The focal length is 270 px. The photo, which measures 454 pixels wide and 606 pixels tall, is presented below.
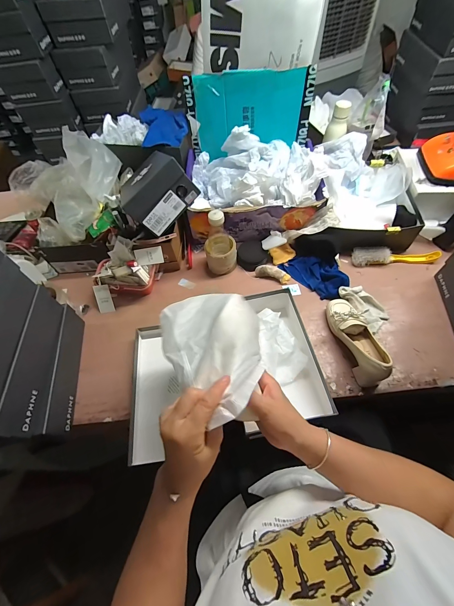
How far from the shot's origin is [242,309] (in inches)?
18.48

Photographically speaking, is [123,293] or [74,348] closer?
[74,348]

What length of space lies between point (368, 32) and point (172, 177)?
2.297 meters

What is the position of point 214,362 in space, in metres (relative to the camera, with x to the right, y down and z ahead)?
(-0.017, 0.082, 0.371)

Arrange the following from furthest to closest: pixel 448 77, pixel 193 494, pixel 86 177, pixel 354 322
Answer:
pixel 448 77 → pixel 86 177 → pixel 354 322 → pixel 193 494

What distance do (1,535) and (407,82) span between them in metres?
2.041

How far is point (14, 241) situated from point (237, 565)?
105.8cm

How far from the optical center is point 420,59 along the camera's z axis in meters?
0.891

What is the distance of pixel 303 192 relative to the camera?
717 millimetres

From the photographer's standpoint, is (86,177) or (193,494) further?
(86,177)

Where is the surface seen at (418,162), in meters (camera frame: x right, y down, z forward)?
(0.578, -0.425, 0.805)

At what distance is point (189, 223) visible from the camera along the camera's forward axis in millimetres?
790

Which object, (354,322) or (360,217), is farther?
(360,217)

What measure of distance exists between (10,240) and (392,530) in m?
1.152

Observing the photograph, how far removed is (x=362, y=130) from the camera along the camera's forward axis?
0.843m

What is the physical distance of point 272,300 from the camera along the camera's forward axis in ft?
2.406

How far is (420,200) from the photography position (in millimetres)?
856

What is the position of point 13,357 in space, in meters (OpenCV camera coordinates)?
(-0.391, 0.098, 0.488)

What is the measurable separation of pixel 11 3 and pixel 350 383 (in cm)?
124.2

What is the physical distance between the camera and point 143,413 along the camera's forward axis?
1.960 ft

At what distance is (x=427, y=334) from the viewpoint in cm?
65.2

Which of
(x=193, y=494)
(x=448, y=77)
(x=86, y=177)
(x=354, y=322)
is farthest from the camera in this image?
(x=448, y=77)

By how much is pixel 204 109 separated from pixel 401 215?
0.649 meters
